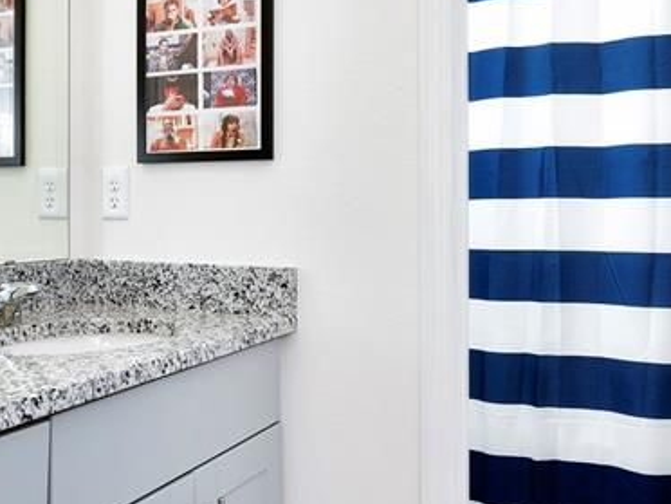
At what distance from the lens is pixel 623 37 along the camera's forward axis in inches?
101

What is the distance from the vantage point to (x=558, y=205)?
265cm

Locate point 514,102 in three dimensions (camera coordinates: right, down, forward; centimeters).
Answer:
(58, -49, 268)

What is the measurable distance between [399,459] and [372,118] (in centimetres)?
68

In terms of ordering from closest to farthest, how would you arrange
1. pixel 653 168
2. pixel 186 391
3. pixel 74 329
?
pixel 186 391 < pixel 74 329 < pixel 653 168

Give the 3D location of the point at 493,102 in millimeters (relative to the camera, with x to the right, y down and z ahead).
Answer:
(512, -496, 2704)

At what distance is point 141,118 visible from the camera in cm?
184

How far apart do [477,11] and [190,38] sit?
127 cm

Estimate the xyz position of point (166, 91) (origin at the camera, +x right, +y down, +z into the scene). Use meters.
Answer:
(-0.38, -0.36, 1.82)

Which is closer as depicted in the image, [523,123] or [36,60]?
[36,60]

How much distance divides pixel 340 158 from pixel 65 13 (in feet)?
2.55

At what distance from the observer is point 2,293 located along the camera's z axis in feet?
5.32

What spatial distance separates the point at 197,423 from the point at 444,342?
19.3 inches

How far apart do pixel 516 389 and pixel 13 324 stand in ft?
5.46

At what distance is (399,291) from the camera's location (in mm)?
1635

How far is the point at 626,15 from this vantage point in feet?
8.37

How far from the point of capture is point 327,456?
1.72 meters

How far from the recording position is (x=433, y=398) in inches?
63.2

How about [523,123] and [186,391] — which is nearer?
[186,391]

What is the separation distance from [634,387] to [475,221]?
704 millimetres

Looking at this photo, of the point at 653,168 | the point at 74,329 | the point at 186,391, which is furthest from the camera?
the point at 653,168

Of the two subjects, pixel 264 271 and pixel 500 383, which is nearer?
pixel 264 271

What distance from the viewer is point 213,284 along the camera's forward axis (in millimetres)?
1773
